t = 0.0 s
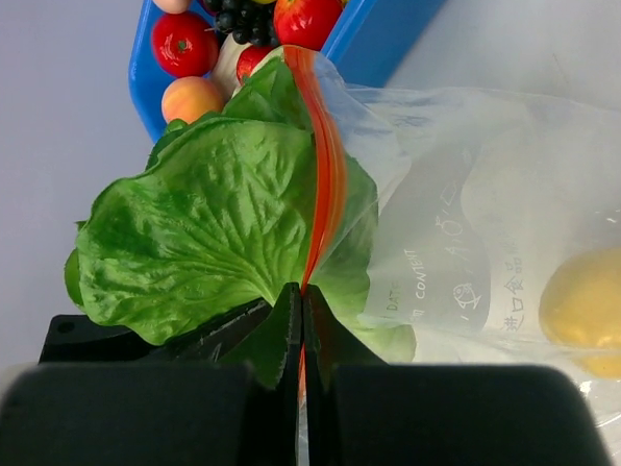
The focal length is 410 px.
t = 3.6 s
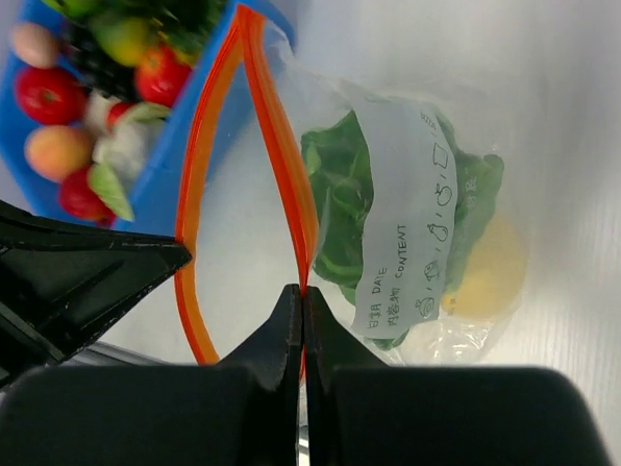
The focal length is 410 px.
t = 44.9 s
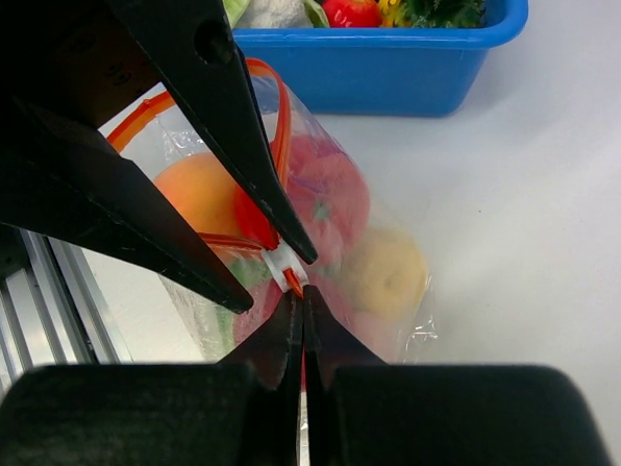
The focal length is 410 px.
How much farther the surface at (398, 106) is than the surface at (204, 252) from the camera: 30.8 cm.
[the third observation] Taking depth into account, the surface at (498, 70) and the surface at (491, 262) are 24.1 cm apart.
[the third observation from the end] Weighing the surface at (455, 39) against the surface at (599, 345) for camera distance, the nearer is the surface at (599, 345).
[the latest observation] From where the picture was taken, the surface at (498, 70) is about 47.1 cm away.
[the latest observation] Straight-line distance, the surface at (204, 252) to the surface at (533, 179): 37.7 cm.
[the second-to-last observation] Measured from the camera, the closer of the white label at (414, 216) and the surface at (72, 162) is the white label at (414, 216).
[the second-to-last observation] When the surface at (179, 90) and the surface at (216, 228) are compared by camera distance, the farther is the surface at (216, 228).
